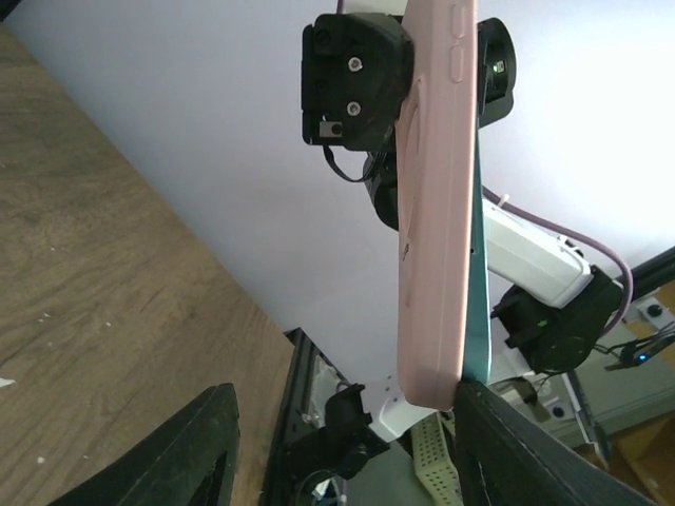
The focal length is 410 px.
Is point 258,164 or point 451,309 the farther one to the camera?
point 258,164

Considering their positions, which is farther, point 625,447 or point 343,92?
point 625,447

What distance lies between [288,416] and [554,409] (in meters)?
0.60

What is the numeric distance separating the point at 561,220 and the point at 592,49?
0.28 metres

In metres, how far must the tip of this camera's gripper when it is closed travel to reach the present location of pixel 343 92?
0.17

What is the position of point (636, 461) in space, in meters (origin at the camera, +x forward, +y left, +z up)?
(3.252, -2.346, -1.629)

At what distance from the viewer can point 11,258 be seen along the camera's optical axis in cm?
39.6

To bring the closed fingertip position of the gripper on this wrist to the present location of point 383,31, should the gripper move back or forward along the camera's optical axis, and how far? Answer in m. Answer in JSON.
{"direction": "forward", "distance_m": 0.068}

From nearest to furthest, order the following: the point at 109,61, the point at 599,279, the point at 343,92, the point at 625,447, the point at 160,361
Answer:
the point at 343,92
the point at 599,279
the point at 160,361
the point at 109,61
the point at 625,447

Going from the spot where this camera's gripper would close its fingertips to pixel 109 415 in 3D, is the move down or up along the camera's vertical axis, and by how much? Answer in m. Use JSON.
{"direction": "down", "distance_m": 0.117}

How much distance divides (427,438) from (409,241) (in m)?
0.95

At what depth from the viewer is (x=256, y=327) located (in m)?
0.71

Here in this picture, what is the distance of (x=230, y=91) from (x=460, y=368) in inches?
27.55

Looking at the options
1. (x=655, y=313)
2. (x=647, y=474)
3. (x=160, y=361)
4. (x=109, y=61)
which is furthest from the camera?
(x=647, y=474)

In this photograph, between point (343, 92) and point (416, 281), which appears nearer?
point (416, 281)

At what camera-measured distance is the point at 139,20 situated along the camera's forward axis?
0.65 m

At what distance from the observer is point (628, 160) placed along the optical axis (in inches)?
27.71

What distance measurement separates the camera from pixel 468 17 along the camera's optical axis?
0.374 feet

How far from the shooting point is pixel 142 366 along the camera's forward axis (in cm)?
45.5

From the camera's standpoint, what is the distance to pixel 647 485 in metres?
3.07

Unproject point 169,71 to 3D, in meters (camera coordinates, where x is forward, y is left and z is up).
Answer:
(0.676, 0.285, 0.306)

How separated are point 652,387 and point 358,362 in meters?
3.46

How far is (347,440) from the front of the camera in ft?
1.64

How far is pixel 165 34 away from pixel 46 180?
12.59 inches

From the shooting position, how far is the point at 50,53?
66.7 centimetres

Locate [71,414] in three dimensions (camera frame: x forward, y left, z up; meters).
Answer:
(0.359, 0.238, -0.139)

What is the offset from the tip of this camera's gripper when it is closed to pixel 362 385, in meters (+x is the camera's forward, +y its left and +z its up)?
(0.450, -0.026, -0.135)
